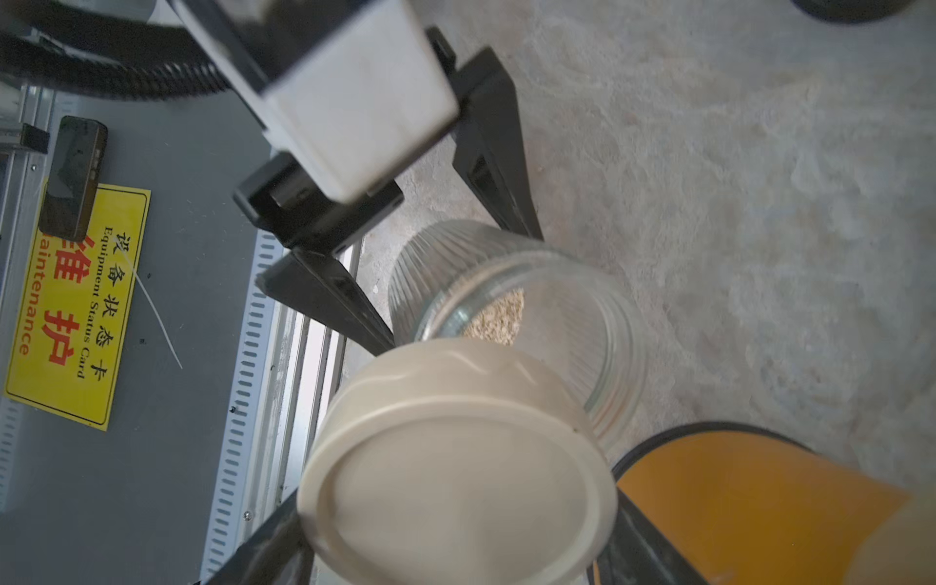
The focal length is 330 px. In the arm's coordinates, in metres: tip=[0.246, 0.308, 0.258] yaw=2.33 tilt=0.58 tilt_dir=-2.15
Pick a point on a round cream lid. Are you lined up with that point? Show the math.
Round cream lid: pixel (456, 486)
Going straight down, the gripper lands at: (458, 494)
Offset right in the picture ≈ 0.002 m
Offset up in the picture ≈ 0.006 m
Picture right, in the arm's axes = (cos(yaw), sin(yaw)) = (cos(2.33), sin(2.33)) = (-0.688, 0.725)
Picture up, in the arm's axes = (-sin(yaw), cos(yaw)) = (-0.725, -0.688)
Move = offset right · picture right + offset up · picture up = 0.002 · (-0.688, 0.725) + 0.006 · (-0.725, -0.688) = (-0.006, -0.003) m
Target = tip + move = (0.246, 0.308) + (-0.006, -0.003) = (0.240, 0.305) m
Length of the move = √((-0.006)² + (-0.003)²) = 0.007 m
Lined up (within 0.02 m)? 0.007 < 0.02, so yes
